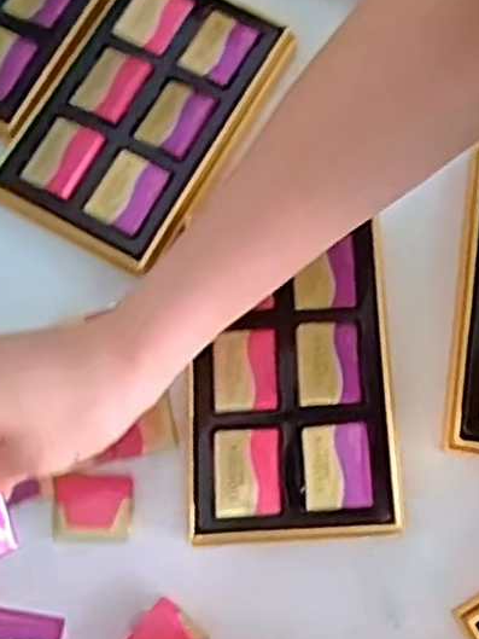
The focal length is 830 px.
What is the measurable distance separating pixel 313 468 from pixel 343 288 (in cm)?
9.1

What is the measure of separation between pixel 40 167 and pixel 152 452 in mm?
165

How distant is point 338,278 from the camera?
0.424 m

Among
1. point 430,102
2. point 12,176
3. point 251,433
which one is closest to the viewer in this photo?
point 430,102

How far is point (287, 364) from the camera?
1.378 feet

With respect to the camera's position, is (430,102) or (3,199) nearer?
(430,102)

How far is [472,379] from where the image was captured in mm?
411

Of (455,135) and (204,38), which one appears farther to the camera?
(204,38)

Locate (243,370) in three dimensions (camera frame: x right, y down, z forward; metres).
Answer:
(0.002, 0.025, 0.420)

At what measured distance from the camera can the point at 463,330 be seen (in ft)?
1.378

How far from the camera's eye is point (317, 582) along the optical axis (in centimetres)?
42.9

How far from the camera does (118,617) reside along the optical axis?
0.432 meters

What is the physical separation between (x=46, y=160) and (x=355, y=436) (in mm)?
223

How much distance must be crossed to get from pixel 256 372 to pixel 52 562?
0.140 metres

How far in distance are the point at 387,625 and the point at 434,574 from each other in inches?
1.34

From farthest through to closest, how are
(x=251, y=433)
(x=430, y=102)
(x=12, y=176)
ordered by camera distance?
1. (x=12, y=176)
2. (x=251, y=433)
3. (x=430, y=102)

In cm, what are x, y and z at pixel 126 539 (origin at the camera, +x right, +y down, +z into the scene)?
(-5.7, 11.1, 43.8)

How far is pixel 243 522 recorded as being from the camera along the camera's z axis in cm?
40.5

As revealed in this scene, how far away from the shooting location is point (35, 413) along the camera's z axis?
13.29 inches

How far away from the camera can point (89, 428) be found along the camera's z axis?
347 millimetres

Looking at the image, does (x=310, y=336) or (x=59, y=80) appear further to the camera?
(x=59, y=80)

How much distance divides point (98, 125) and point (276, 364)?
16.4cm

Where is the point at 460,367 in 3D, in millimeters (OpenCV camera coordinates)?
(113, 24, 417)
